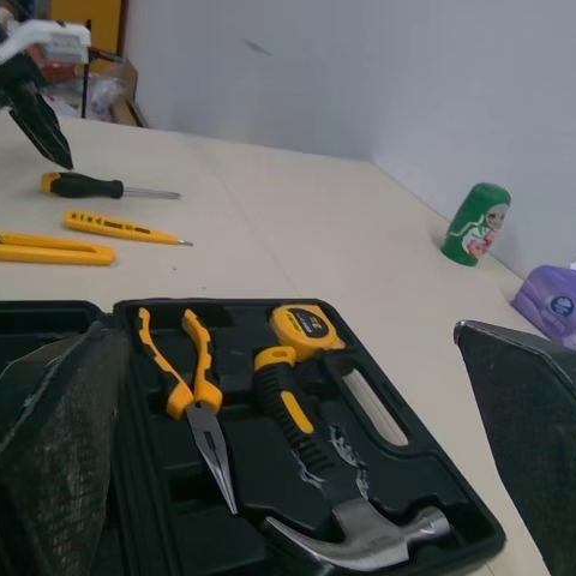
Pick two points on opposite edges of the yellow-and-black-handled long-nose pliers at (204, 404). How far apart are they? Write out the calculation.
True size ~ 3.3 cm
Edges: (172, 417), (222, 398)
Size in the image = sqrt((222 - 172)**2 + (417 - 398)**2) = 53 px
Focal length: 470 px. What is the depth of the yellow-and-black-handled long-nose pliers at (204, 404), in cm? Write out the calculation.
Distance = focal length * true size / size in the image = 470 * 3.3 / 53 = 29.3 cm
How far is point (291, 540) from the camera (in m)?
0.23
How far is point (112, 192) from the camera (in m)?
0.54
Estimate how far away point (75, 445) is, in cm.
6.9
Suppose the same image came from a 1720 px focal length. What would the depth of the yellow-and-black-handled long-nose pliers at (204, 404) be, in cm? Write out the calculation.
Distance = focal length * true size / size in the image = 1720 * 3.3 / 53 = 107.1 cm
